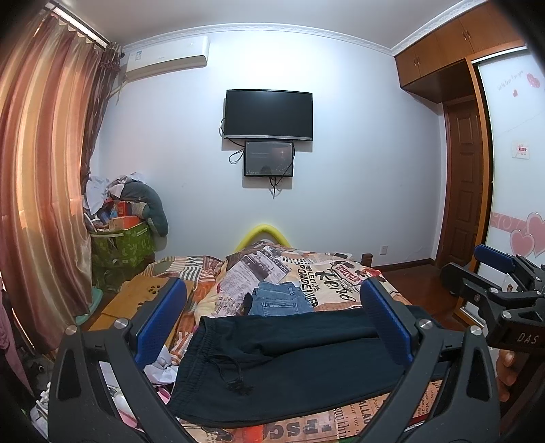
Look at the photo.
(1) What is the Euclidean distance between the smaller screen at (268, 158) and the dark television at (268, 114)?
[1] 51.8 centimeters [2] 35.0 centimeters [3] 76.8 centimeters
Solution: [2] 35.0 centimeters
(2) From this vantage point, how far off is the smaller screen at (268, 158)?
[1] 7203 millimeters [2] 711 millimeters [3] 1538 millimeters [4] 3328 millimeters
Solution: [3] 1538 millimeters
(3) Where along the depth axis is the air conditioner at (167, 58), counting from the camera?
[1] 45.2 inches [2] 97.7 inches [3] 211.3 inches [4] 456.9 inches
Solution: [1] 45.2 inches
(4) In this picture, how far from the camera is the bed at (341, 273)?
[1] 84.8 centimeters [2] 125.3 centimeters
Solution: [1] 84.8 centimeters
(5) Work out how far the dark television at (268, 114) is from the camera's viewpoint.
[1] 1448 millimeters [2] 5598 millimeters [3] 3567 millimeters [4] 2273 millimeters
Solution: [1] 1448 millimeters
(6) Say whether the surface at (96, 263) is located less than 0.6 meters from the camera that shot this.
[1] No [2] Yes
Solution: [1] No
